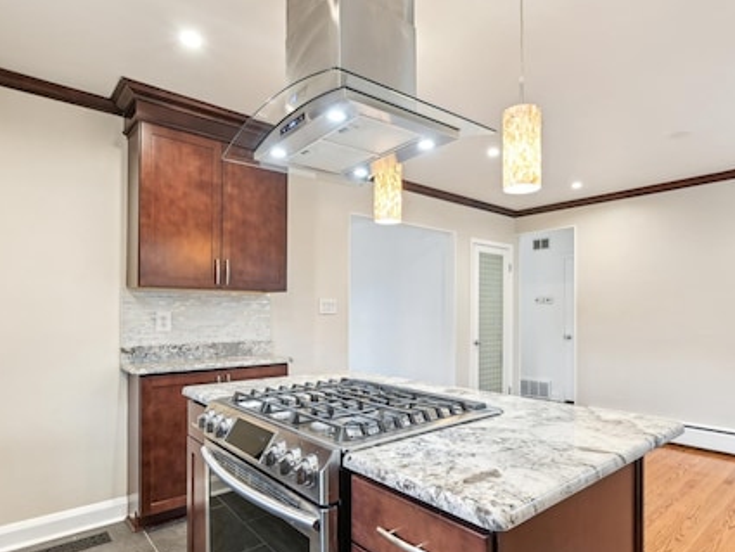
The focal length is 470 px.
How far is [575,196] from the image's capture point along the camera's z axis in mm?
5098

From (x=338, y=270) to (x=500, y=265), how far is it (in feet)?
8.52

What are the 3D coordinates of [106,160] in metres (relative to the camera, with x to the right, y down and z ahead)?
(-1.56, -0.68, 2.89)

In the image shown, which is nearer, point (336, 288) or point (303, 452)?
point (303, 452)

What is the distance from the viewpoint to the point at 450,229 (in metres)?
5.08

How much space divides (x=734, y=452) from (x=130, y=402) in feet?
15.8

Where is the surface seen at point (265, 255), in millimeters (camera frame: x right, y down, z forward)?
(-693, -132, 3234)

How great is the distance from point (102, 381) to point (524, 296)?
5101mm

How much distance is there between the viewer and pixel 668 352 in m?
4.42

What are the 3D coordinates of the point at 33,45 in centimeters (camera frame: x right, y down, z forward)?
(-159, -109, 236)

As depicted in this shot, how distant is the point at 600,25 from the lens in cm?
212

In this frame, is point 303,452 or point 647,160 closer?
point 303,452

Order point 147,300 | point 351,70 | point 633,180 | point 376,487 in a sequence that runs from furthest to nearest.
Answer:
point 633,180
point 147,300
point 351,70
point 376,487

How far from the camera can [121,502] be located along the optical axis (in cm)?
277

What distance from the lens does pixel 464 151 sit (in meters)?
3.74

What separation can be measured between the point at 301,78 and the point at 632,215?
434cm

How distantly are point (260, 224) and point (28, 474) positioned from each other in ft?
6.40

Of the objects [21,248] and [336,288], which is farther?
[336,288]

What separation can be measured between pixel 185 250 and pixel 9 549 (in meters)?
1.83

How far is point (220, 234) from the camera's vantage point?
9.97ft

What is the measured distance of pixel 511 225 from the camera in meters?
5.86

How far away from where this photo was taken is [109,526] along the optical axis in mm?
2656

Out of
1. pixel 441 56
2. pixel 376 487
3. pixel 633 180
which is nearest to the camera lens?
pixel 376 487
